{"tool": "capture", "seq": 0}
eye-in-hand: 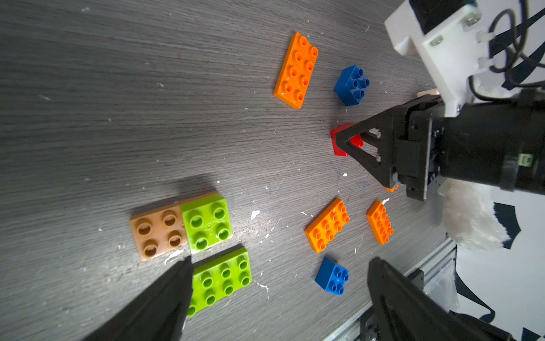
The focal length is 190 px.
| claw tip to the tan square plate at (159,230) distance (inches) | 4 |
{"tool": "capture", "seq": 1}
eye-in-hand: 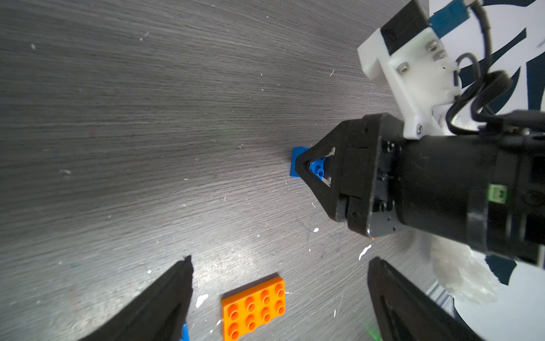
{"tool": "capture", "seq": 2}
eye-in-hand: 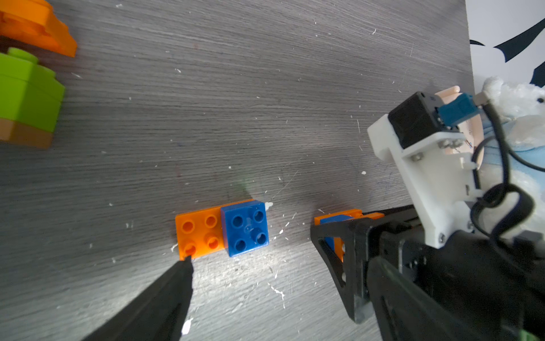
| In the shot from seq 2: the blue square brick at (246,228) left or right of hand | left |
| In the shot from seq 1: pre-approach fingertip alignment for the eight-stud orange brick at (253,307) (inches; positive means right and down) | -1, 4 |
